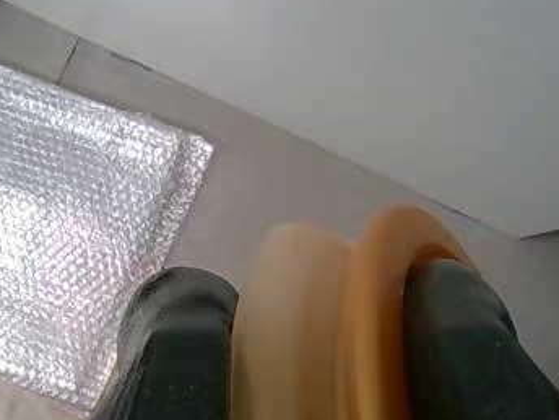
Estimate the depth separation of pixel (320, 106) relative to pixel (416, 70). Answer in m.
About 0.142 meters

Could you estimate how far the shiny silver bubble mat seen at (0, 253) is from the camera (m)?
About 0.638 meters

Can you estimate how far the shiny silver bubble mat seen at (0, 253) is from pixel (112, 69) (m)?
About 0.211 meters

